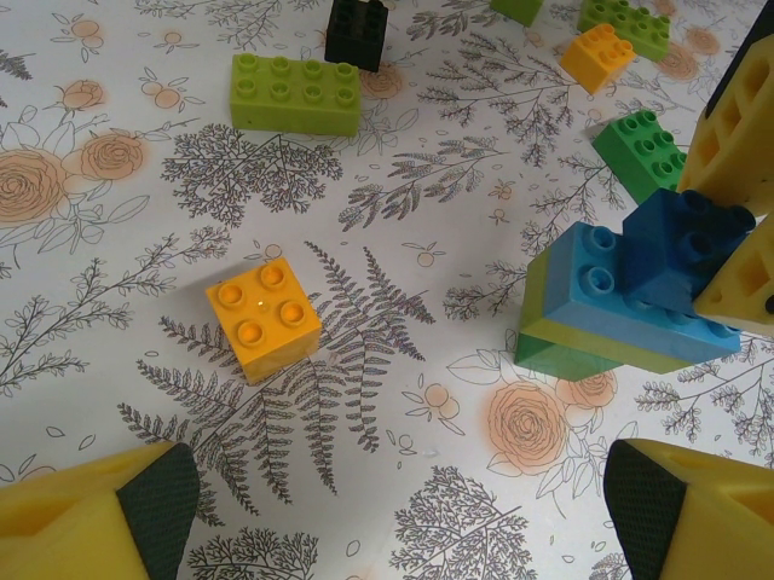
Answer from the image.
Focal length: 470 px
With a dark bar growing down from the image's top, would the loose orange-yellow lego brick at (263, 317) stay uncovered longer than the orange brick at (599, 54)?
yes

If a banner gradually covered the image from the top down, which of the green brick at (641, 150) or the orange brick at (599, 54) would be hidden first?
the orange brick

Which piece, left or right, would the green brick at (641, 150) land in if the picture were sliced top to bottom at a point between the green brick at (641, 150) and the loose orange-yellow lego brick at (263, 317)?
right

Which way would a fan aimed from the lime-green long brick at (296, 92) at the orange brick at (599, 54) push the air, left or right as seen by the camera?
right

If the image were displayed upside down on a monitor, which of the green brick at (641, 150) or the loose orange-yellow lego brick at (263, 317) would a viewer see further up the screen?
the loose orange-yellow lego brick

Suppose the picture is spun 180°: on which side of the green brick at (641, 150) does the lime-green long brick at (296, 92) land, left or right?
right

